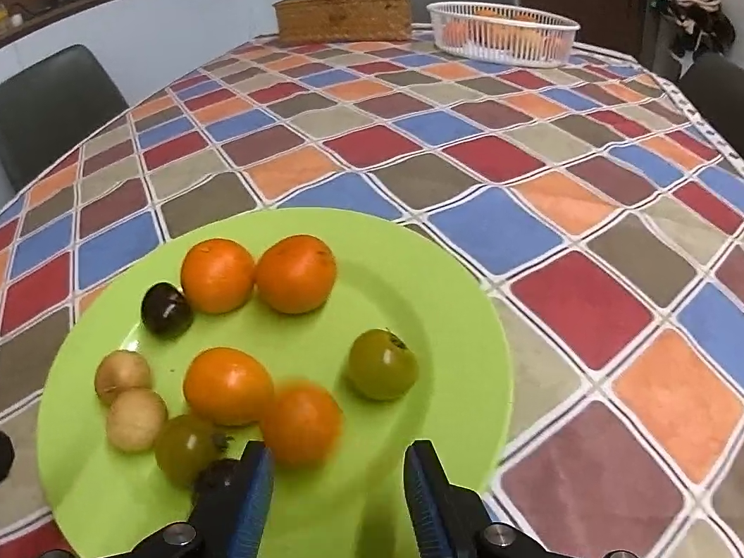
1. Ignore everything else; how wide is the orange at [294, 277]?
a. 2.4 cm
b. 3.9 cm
b.
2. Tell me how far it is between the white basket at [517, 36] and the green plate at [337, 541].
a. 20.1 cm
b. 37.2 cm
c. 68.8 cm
c.
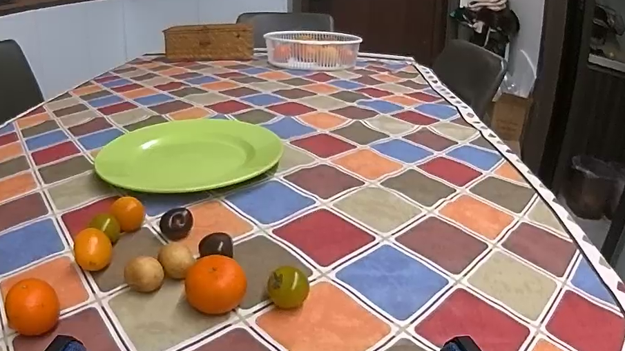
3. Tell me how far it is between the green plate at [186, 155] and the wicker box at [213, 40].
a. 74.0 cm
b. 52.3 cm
a.
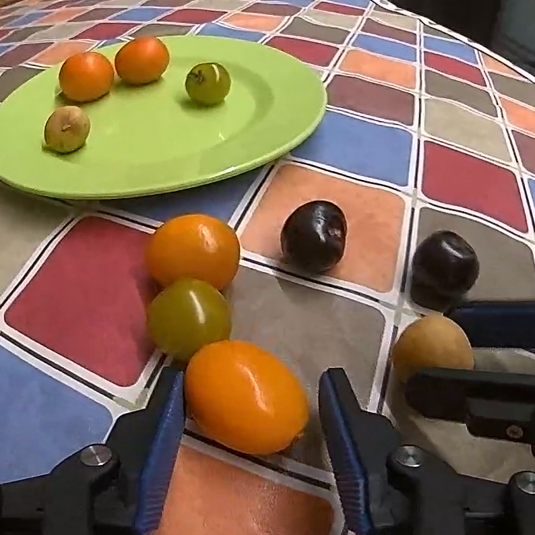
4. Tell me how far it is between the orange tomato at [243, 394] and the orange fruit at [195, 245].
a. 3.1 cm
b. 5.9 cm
b.
